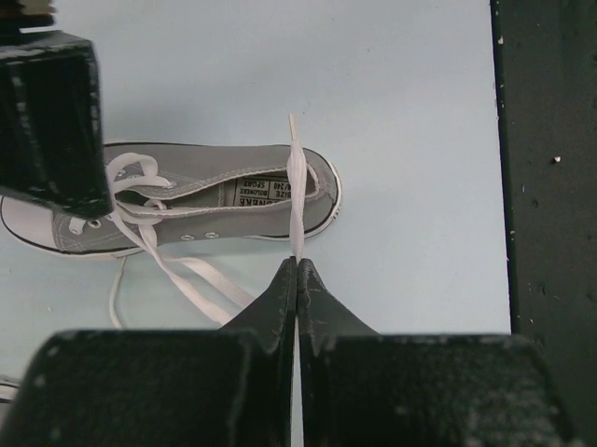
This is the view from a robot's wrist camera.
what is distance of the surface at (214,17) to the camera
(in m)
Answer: 0.286 metres.
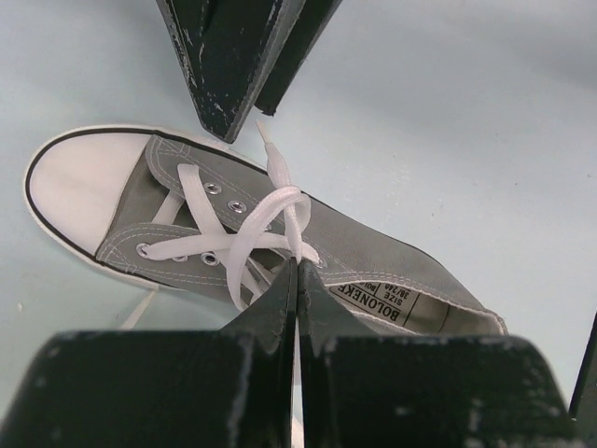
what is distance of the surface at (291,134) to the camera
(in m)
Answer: 0.241 metres.
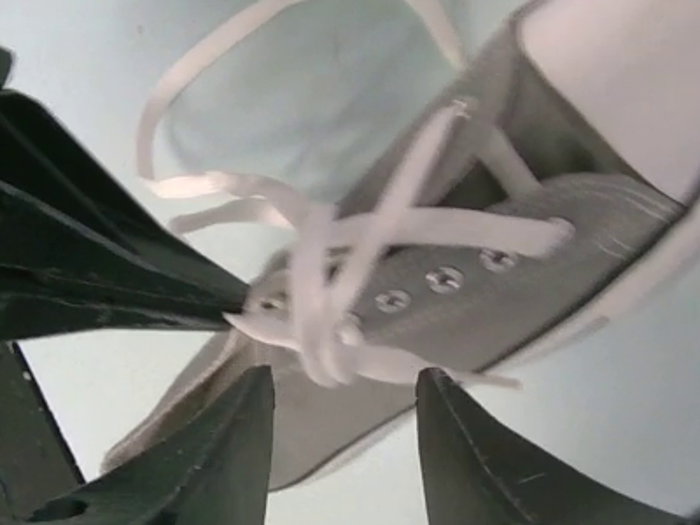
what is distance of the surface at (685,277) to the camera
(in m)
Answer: 0.214 metres.
